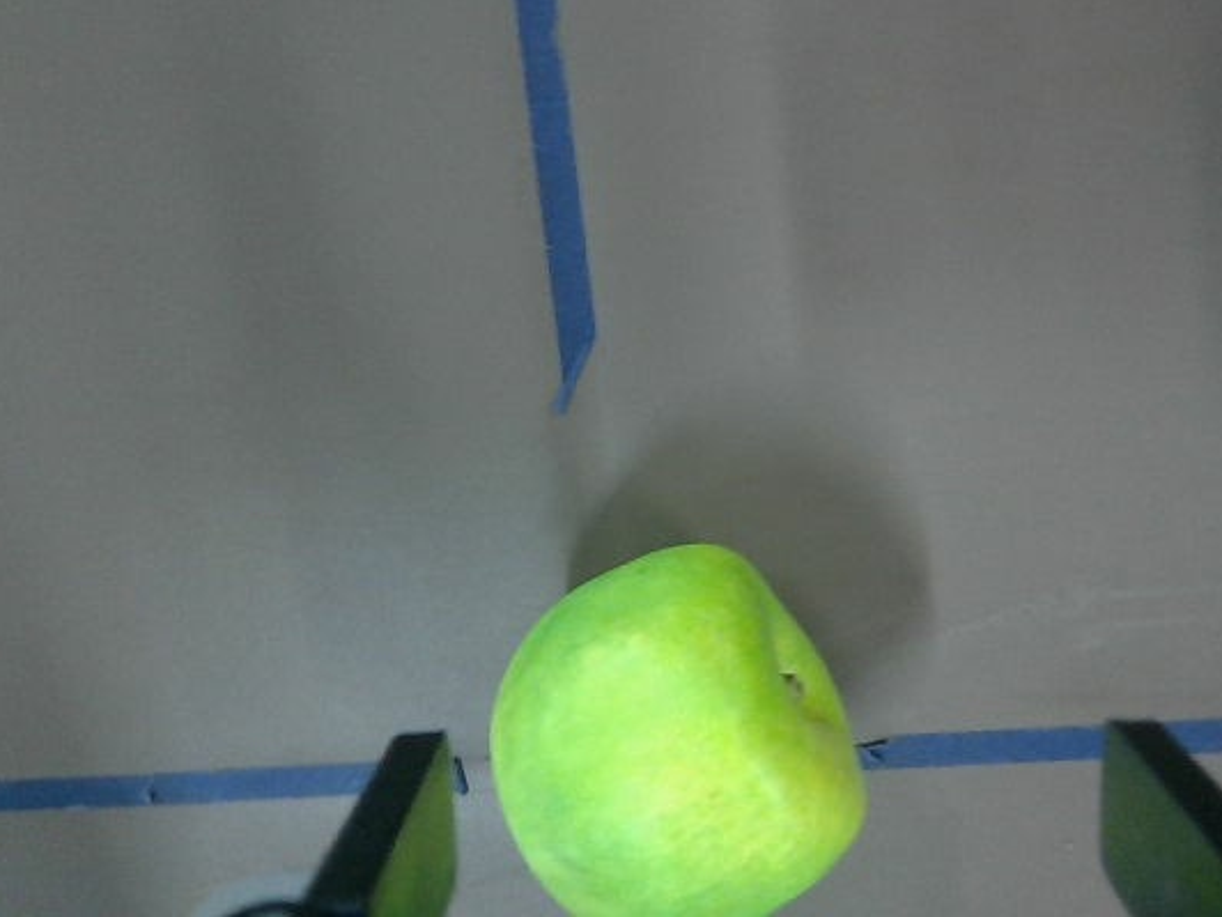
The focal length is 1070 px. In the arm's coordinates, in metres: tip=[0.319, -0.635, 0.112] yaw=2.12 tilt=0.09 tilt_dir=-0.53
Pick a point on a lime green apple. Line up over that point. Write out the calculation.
Lime green apple: pixel (678, 768)
Going straight down, the gripper lands at: (772, 526)
Gap right in the picture ≈ -0.018 m
Gap up in the picture ≈ -0.026 m
Picture right, in the arm's axes = (cos(yaw), sin(yaw)) = (cos(2.12), sin(2.12)) = (-0.522, 0.853)
Picture up, in the arm's axes = (-sin(yaw), cos(yaw)) = (-0.853, -0.522)
Move = gap right * picture right + gap up * picture up = -0.018 * (-0.522, 0.853) + (-0.026) * (-0.853, -0.522) = (0.032, -0.002) m
Goal = tip + move = (0.319, -0.635) + (0.032, -0.002) = (0.351, -0.637) m
Distance to move = sqrt(0.032^2 + (-0.002)^2) = 0.032 m
Lined up before moving (within 0.02 m)? 0.032 >= 0.02, so no
